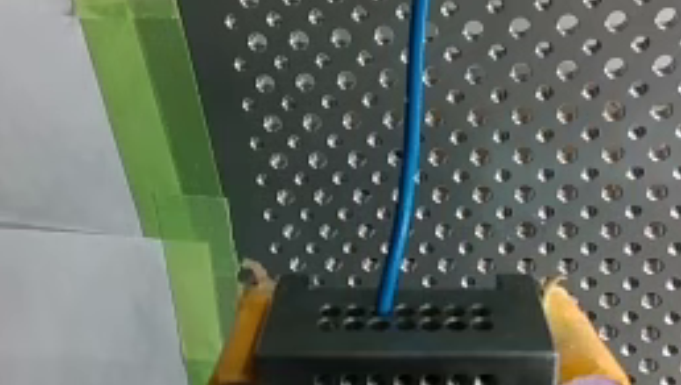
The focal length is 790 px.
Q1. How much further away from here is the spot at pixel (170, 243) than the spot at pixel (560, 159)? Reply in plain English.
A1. Roughly 7.1 centimetres farther from the camera.

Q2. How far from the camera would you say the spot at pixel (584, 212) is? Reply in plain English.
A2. Somewhere near 37.2 centimetres.

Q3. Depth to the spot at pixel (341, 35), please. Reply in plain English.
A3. Its depth is about 36.0 centimetres.

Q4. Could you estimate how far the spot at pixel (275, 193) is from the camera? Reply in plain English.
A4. Close to 40.5 centimetres.

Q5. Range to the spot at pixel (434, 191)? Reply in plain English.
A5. About 38.5 centimetres.

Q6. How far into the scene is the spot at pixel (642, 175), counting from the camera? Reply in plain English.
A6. Close to 35.8 centimetres.

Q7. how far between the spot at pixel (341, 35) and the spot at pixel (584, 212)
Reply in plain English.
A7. Best guess: 14.1 centimetres.

